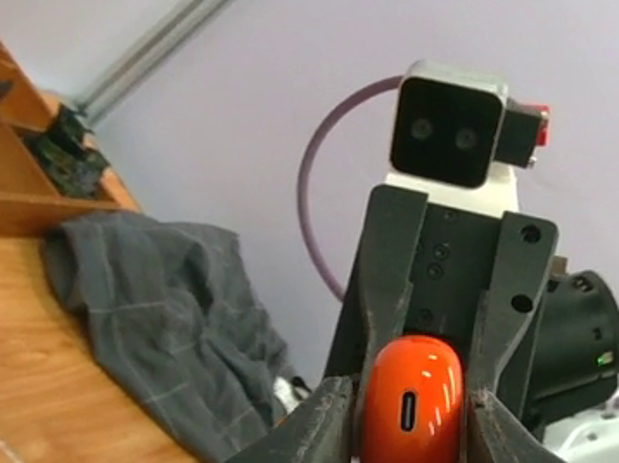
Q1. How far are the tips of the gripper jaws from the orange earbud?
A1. Around 0.021 meters, I'd say.

